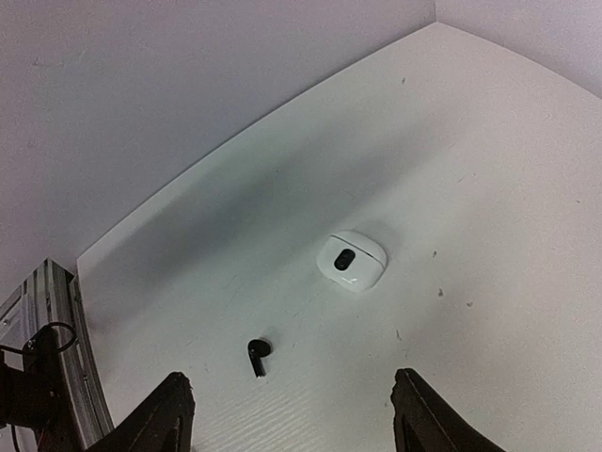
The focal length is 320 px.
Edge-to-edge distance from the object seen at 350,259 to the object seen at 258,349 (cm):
7.1 centimeters
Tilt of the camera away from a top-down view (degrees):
36 deg
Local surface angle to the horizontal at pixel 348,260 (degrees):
9 deg
